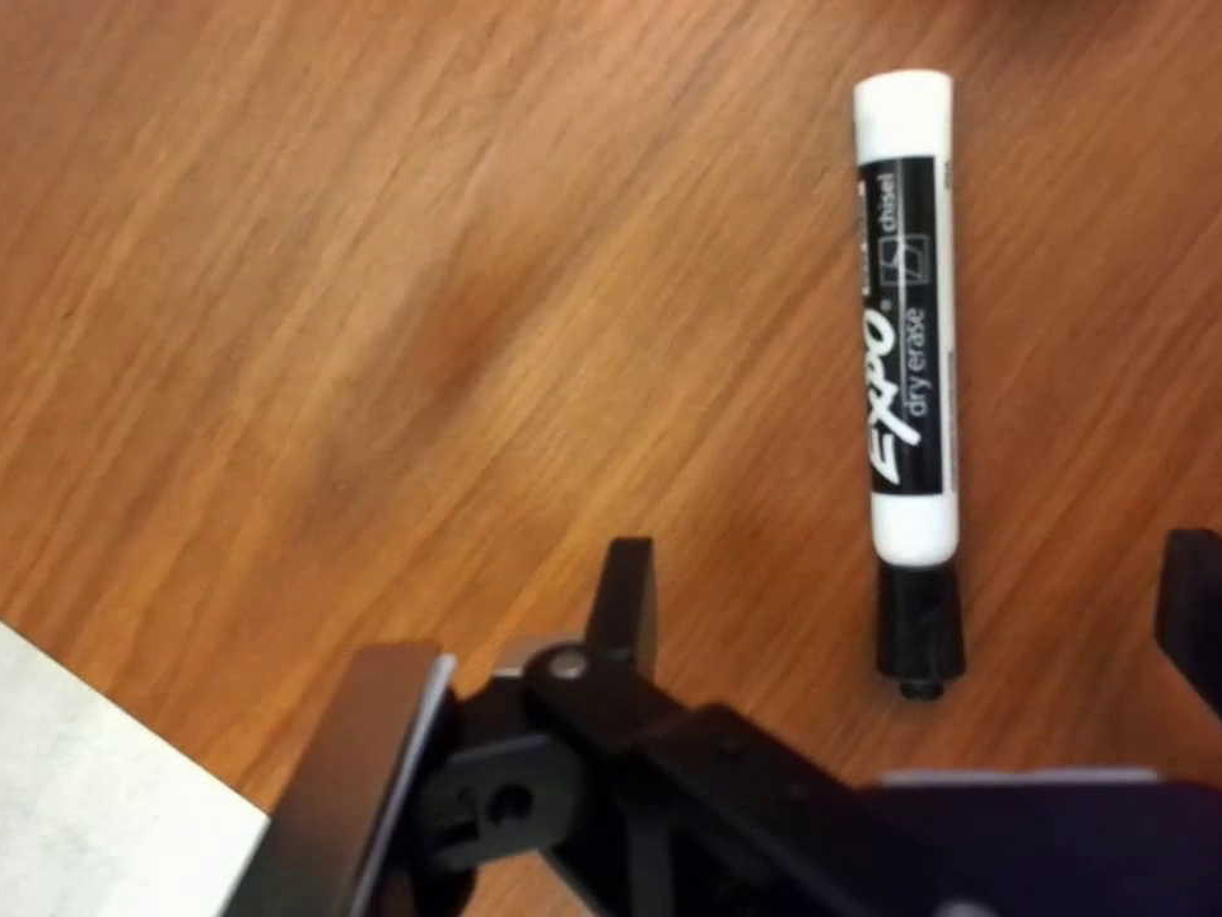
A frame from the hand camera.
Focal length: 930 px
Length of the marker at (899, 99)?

120 mm

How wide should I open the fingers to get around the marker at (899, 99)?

16 mm

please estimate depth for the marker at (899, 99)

168 mm

